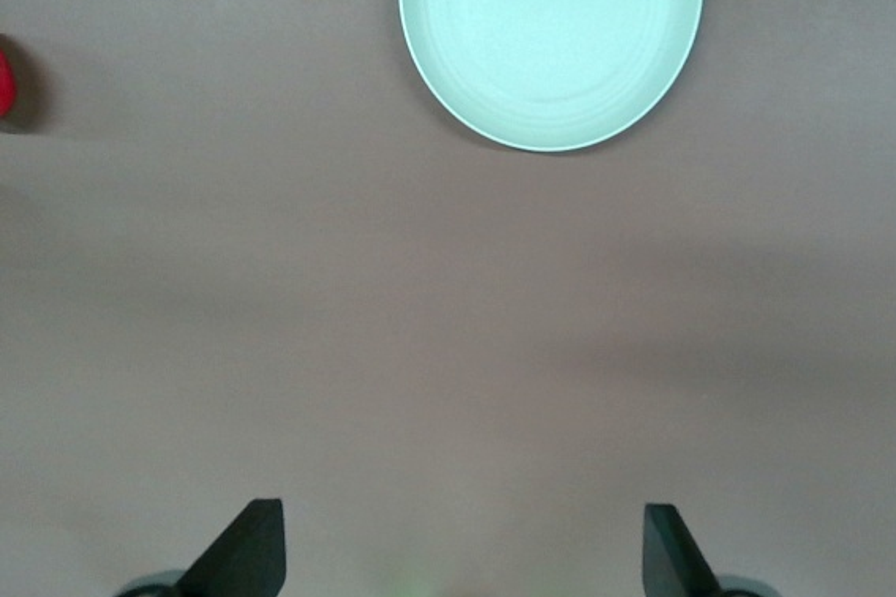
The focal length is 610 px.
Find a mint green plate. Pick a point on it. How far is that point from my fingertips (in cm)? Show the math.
Where the fingertips would meet: pixel (469, 517), depth ≈ 16.4 cm
Mint green plate: pixel (549, 22), depth ≈ 47.6 cm
Forward = object depth - fingertip depth = 47.6 - 16.4 = 31.2 cm
Right of the fingertips ≈ 4.2 cm
Down from the fingertips ≈ -27.2 cm
Total distance = √(forward² + right² + down²) = √(31.2² + 4.2² + (-27.2)²) = 41.6 cm
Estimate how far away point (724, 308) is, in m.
0.545
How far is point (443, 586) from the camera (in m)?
0.640
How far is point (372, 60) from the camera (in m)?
0.491
